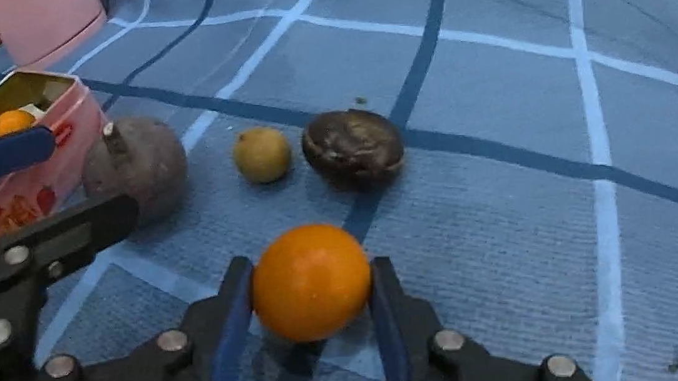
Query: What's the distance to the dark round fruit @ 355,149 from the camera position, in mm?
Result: 145
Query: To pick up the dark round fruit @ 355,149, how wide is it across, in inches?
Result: 1.5
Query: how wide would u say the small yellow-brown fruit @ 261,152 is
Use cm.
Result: 2.6
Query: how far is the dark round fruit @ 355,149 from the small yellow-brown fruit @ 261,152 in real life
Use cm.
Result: 4.2
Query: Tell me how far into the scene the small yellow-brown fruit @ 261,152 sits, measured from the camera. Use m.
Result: 0.162
